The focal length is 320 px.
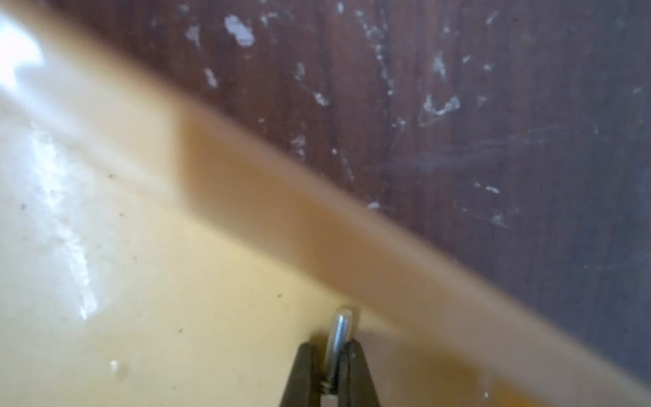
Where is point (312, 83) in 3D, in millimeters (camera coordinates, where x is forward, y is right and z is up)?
(81, -3, 29)

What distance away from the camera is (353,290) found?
98 millimetres

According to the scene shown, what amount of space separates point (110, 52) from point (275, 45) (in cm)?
3.9

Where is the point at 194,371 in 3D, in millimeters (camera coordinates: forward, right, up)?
(98, -39, -46)

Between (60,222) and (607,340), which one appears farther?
(607,340)

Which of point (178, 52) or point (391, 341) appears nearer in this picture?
point (178, 52)

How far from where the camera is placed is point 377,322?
10.2 centimetres

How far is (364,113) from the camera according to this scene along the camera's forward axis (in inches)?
3.34

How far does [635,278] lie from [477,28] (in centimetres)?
9.5

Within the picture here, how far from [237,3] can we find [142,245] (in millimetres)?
63

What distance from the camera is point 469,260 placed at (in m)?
0.100

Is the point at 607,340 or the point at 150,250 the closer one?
the point at 150,250

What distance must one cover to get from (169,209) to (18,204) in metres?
0.036

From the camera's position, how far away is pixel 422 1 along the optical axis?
79mm

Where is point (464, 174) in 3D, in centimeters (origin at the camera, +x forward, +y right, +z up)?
(9.3, 4.0, 0.8)

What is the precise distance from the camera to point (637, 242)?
10.6 centimetres

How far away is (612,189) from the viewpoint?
10.0cm

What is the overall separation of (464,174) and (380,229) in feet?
0.092

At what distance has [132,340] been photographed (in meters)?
0.094

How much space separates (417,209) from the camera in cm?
9.4

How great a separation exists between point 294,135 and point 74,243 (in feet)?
0.207
